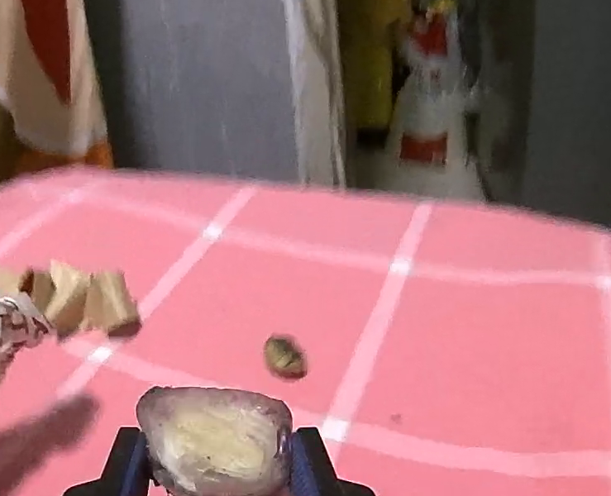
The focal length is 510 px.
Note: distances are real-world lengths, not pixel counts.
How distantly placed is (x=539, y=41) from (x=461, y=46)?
2.028 feet

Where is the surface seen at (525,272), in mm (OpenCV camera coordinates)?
(108, 9, 233)

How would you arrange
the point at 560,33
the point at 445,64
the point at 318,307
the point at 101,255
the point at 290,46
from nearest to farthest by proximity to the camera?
the point at 318,307, the point at 101,255, the point at 290,46, the point at 560,33, the point at 445,64

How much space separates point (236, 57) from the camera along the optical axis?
2.061ft

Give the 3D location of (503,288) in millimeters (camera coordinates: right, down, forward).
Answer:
(93, 17, 226)

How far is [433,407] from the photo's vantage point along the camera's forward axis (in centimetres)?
17.4

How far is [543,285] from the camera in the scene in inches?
8.66

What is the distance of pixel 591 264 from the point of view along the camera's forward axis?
22.6 centimetres

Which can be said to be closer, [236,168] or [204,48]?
[204,48]

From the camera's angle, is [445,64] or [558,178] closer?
[558,178]

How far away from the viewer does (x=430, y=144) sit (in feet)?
5.00

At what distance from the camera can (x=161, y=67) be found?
648 mm

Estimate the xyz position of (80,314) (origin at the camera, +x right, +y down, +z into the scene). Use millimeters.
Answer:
(-104, 30, 217)

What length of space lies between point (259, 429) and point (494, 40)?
50.47 inches

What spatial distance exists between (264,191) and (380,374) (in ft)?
0.54

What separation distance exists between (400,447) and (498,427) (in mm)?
36

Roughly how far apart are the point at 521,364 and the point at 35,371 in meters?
0.20

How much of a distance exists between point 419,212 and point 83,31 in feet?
1.38

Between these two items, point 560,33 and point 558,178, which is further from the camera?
point 558,178

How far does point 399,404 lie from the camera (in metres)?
0.18

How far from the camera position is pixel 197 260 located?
0.869 ft

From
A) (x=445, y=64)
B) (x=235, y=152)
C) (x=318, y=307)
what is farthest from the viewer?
(x=445, y=64)

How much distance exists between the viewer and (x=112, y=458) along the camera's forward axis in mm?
89
